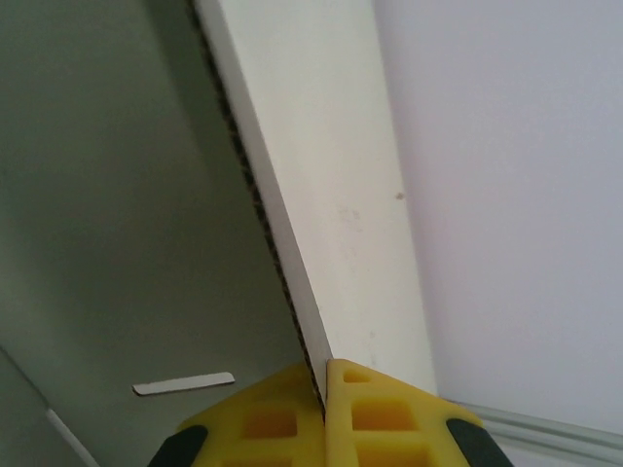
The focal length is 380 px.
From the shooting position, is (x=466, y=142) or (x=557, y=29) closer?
(x=557, y=29)

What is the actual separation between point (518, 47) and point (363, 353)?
1.010ft

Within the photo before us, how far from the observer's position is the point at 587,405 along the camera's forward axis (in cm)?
44.0

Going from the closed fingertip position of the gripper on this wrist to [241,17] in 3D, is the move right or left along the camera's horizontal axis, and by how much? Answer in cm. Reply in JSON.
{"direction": "left", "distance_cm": 4.3}

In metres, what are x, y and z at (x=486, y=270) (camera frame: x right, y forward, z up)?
(0.197, 0.432, -0.043)

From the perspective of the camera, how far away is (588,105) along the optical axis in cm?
32.1

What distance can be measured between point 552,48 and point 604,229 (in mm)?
172

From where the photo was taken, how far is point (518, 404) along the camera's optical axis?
1.606 feet

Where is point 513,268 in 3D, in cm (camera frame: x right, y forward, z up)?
(21.9, 41.4, -3.8)

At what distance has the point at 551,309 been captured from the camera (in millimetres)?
411

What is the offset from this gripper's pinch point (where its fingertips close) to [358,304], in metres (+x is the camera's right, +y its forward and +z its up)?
(0.041, 0.257, -0.030)

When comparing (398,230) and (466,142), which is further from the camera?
(398,230)

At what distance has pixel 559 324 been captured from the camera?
0.414 m

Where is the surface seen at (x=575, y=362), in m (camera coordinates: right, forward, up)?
(0.295, 0.423, -0.146)

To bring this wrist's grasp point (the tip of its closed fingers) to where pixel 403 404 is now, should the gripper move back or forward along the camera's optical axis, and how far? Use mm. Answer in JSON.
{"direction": "back", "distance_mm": 24}

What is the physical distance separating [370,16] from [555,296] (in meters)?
0.351

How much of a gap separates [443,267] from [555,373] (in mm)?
177

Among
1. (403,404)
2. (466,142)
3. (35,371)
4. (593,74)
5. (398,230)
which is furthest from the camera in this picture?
(398,230)

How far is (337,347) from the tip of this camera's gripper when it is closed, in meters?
0.227

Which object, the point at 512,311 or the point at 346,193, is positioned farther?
the point at 512,311

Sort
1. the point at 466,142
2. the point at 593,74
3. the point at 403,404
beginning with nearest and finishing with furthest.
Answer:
the point at 403,404 → the point at 593,74 → the point at 466,142

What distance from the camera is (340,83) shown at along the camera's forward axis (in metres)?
0.324

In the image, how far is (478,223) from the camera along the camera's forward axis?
414 millimetres

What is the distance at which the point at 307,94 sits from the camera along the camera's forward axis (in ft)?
0.916

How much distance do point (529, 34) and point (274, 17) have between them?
8.83 inches

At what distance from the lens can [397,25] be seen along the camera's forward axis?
371mm

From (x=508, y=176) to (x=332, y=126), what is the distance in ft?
0.633
